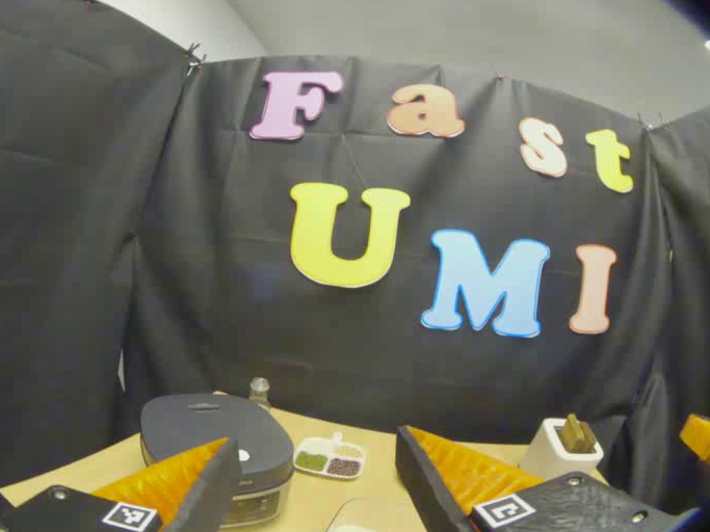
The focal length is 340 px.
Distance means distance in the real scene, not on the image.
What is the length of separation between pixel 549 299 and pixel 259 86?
1.305 metres

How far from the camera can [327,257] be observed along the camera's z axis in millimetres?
989

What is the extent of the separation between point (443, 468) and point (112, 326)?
1177 millimetres

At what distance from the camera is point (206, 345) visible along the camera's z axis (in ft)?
3.368

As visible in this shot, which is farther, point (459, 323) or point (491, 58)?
point (491, 58)

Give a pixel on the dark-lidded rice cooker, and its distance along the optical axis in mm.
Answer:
(203, 420), 500 mm

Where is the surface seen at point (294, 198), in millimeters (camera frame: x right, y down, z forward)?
(-186, -241, 1014)

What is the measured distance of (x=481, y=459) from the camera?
10.8 centimetres

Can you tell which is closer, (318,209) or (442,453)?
(442,453)

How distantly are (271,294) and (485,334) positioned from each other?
0.676 metres

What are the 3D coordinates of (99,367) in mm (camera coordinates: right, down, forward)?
(-862, 390, 833)

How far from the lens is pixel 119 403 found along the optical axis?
0.937 metres

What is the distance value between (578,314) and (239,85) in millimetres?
1503

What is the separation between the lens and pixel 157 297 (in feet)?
3.321

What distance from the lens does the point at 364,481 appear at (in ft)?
2.120

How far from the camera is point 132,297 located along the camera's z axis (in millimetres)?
998

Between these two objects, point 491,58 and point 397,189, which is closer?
point 397,189

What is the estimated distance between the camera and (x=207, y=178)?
1.041 metres
